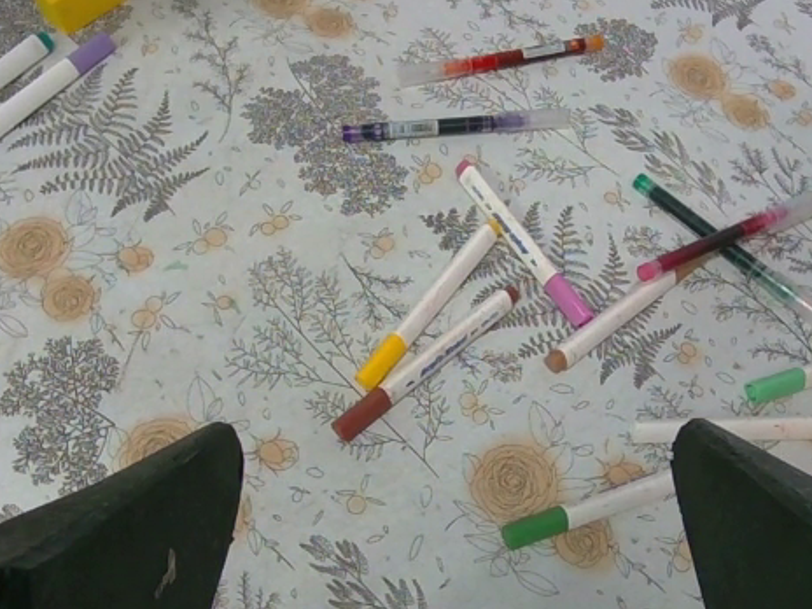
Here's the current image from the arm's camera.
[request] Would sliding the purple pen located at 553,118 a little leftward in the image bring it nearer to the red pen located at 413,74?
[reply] Yes
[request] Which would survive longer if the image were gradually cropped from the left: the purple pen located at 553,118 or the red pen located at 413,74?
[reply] The purple pen
